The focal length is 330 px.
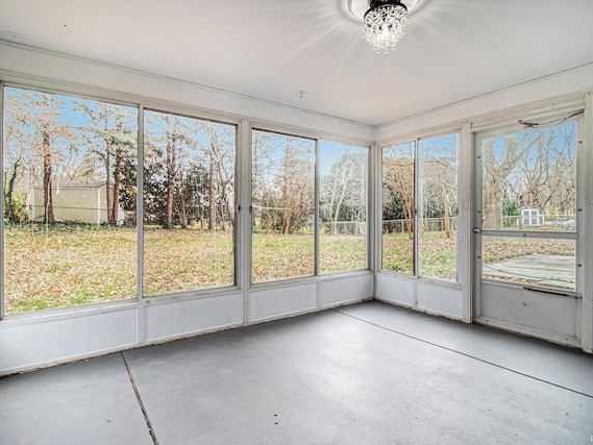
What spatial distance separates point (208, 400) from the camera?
2.43 metres

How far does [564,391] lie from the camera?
8.68 feet

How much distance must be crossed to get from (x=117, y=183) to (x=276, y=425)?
2707 mm

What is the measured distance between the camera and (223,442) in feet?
6.52

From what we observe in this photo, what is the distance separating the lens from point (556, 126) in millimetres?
3701

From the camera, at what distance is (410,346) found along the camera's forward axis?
354 cm

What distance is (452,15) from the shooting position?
8.05 ft

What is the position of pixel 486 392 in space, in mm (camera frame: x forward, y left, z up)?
(2628, -1471, -1322)

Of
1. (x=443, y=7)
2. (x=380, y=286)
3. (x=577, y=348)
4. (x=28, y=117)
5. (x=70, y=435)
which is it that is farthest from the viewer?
(x=380, y=286)

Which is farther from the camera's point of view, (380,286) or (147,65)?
(380,286)

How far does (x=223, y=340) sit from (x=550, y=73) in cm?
448

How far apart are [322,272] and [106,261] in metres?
2.87

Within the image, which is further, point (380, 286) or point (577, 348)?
point (380, 286)

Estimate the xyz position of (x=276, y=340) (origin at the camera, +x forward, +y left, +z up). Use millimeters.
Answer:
(3640, 224, -1305)

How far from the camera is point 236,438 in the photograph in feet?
6.64

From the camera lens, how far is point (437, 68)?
3344 mm

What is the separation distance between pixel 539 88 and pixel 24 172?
5.27m

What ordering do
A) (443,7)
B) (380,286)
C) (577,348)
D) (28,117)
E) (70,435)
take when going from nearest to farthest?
(70,435), (443,7), (28,117), (577,348), (380,286)

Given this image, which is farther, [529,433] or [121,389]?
[121,389]

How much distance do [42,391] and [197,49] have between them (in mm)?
3093

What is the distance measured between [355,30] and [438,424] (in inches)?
116

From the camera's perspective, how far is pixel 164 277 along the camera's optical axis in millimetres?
3587

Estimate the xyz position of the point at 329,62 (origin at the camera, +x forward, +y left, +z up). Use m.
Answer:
(3.18, -0.32, 1.54)
